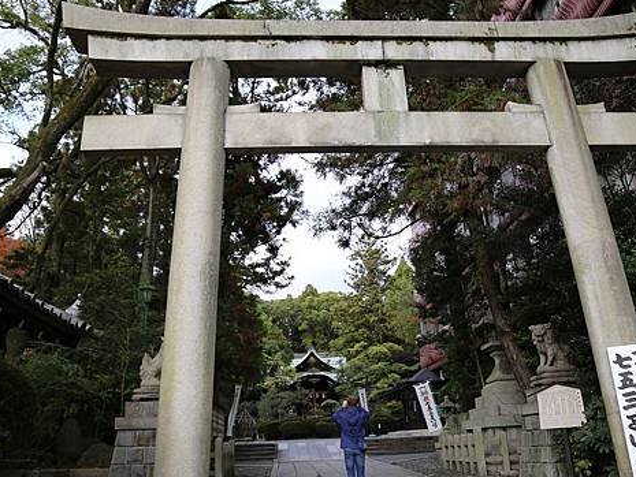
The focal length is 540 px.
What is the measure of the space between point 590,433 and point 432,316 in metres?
8.10

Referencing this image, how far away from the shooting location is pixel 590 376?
889 cm

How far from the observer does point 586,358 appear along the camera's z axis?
29.9 feet

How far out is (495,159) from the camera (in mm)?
9127

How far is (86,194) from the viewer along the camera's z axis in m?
16.0

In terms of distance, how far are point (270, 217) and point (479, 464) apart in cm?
847

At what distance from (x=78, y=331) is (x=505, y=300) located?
8.93 meters

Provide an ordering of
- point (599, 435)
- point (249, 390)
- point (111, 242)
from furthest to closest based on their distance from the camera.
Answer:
point (249, 390), point (111, 242), point (599, 435)

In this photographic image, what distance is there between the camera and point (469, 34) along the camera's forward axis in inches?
263

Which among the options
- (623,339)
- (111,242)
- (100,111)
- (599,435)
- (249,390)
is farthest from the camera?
(249,390)

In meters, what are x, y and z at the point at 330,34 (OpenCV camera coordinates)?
(0.15, -2.45, 6.56)

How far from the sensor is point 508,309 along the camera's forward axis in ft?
41.5

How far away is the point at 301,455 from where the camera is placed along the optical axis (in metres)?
21.3

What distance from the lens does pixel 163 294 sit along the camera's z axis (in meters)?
14.5

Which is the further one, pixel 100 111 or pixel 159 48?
pixel 100 111

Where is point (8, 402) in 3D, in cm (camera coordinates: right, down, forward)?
(-436, 231, 752)

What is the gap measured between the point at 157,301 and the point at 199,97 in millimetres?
9640

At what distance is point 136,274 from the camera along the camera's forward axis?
13865mm

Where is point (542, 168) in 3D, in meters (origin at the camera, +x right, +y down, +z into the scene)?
(4.23, -1.31, 10.31)

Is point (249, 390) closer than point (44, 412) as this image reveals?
No

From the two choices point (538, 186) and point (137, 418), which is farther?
point (538, 186)

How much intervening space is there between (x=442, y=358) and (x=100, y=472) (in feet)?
60.8

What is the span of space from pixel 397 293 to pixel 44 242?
1117 inches
